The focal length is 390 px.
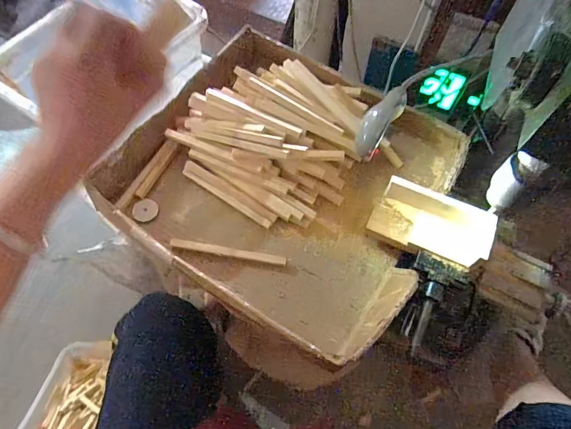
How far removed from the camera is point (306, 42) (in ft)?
3.472

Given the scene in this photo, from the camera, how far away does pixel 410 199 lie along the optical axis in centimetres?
53.3

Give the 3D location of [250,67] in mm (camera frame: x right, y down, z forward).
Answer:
(-60, -256, 676)

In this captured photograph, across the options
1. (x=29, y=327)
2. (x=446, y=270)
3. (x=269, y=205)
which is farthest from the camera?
(x=29, y=327)

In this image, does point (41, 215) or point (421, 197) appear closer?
point (41, 215)

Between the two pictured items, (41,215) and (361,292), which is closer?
(41,215)

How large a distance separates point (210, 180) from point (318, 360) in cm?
29.5

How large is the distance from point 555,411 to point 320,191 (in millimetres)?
379

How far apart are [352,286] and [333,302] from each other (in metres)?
0.036

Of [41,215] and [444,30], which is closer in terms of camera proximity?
[41,215]

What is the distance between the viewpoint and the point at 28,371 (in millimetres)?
1050

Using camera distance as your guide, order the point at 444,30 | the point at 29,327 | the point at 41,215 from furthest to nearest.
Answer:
1. the point at 29,327
2. the point at 444,30
3. the point at 41,215

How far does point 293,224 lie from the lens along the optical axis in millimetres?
555

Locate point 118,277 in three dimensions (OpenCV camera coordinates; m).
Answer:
(-0.481, 0.180, 1.117)

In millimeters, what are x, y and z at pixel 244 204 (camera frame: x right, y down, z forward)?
(-60, -15, 564)

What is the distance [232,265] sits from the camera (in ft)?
1.739

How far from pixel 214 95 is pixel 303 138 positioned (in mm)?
149

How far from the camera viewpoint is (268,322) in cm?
46.2

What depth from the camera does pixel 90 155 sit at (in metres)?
0.346

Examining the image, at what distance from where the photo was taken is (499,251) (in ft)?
1.917

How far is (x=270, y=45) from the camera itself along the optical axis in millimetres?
668

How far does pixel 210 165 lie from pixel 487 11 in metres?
0.481

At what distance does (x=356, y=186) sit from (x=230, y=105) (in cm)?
22.1
